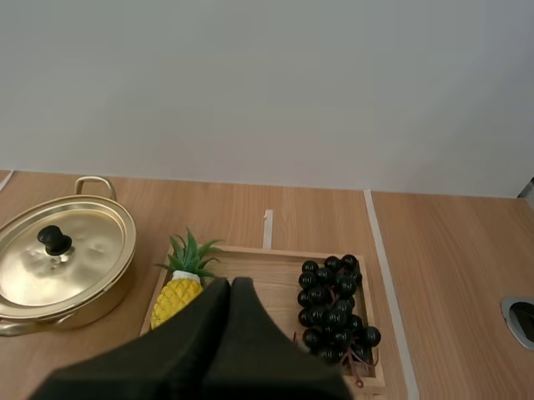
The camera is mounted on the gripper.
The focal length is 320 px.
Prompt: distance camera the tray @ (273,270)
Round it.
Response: 17 inches

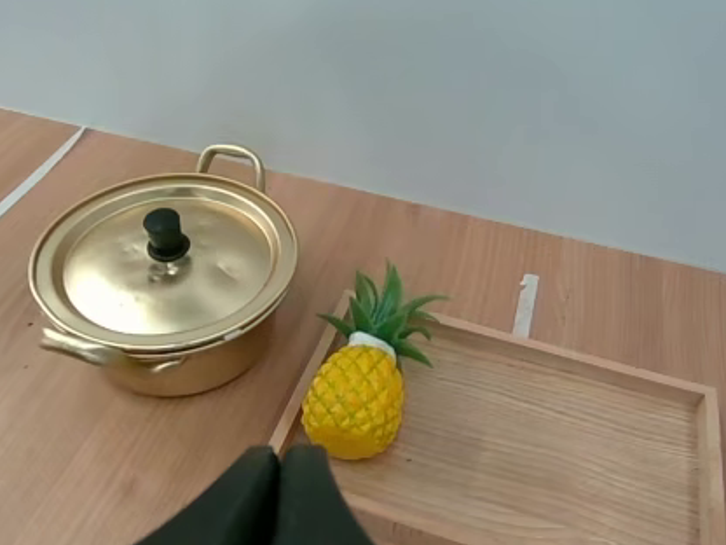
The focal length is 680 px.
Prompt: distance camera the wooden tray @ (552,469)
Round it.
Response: 16 inches

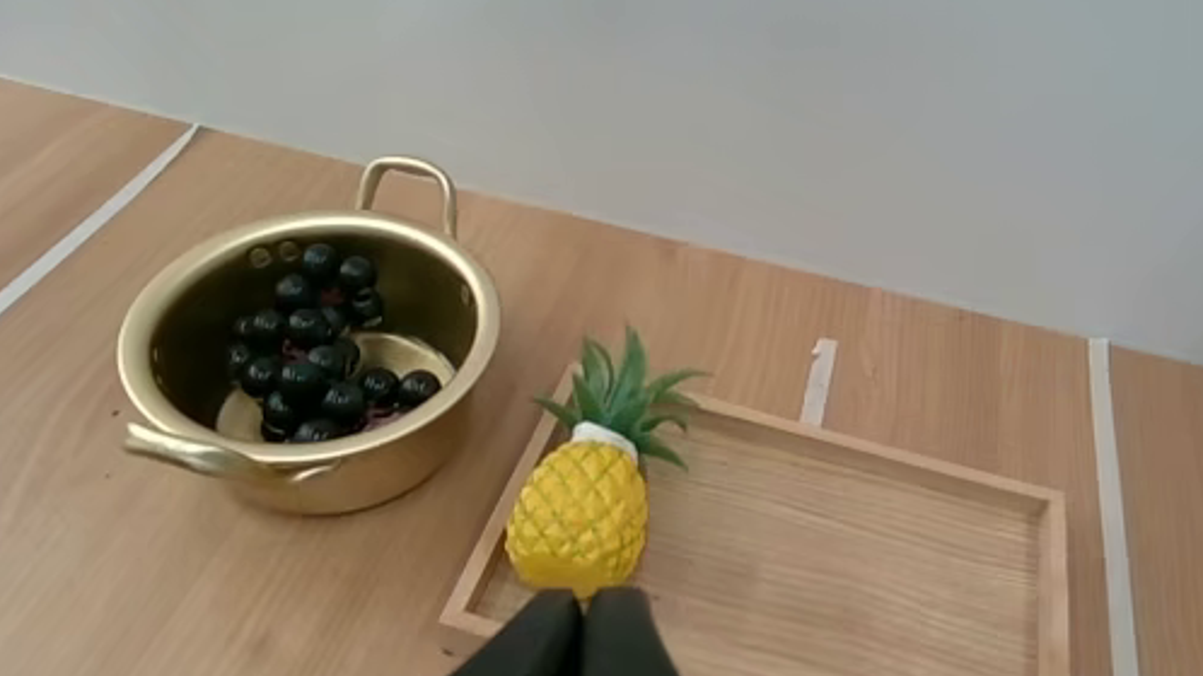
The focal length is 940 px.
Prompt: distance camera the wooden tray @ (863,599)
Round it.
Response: 17 inches

